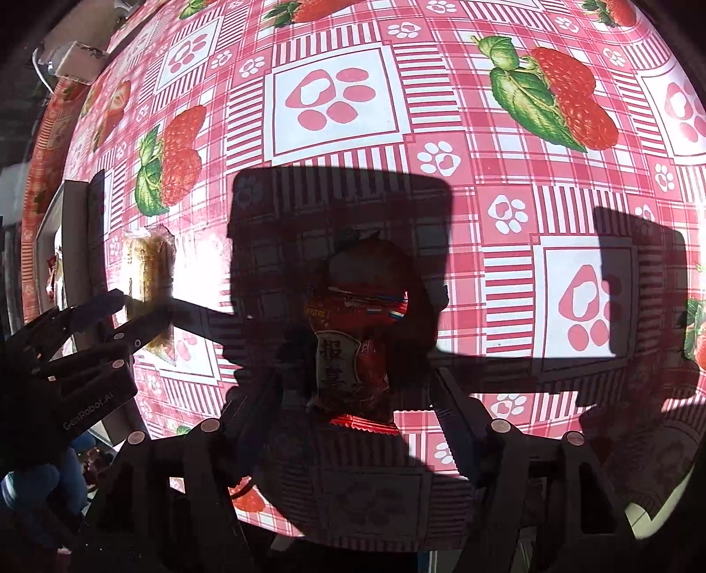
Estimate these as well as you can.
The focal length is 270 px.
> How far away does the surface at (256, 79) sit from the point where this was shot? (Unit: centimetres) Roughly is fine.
11 cm
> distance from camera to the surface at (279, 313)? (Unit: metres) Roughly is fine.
0.12 m
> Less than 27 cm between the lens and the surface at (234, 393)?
yes
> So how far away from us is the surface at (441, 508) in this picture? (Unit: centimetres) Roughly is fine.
12 cm
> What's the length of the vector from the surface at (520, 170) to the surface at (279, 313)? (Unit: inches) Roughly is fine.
5 in
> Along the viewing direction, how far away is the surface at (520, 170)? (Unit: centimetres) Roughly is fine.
9 cm
